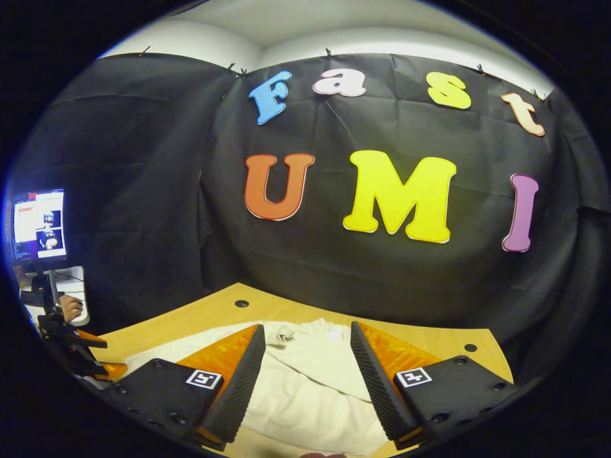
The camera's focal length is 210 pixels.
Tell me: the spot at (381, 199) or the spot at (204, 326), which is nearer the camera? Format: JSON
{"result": "spot at (204, 326)"}
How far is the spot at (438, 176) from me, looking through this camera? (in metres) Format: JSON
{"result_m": 0.558}
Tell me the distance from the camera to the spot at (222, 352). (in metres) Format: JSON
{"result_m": 0.096}
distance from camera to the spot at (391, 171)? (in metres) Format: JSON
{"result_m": 0.627}
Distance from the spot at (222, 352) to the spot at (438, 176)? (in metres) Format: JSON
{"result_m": 0.738}
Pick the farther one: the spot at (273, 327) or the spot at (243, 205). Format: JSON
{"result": "spot at (243, 205)"}
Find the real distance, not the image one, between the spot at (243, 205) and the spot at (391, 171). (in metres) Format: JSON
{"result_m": 0.628}
